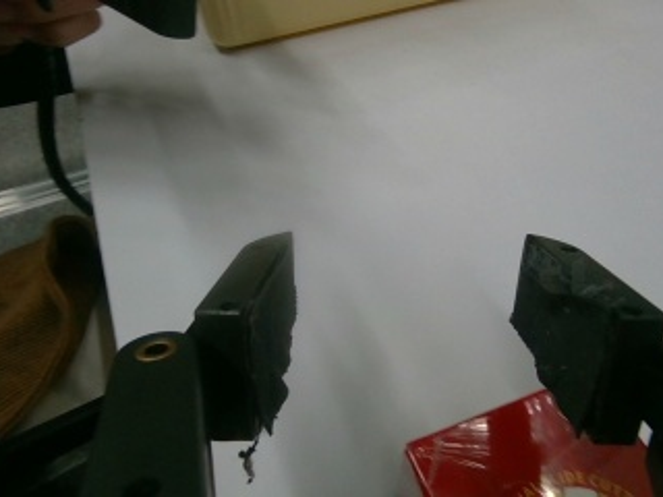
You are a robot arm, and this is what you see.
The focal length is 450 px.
more remote of point [467, 170] and point [9, 326]:
Point [467, 170]
camera-to-point [320, 224] distance:
222 millimetres
point [247, 313] z distance from camera:
71 millimetres
point [357, 106] distance from viewpoint:
282 millimetres
shallower of point [637, 44] and point [326, 152]:
Point [326, 152]
real distance point [247, 313] to point [637, 44]:
370 millimetres
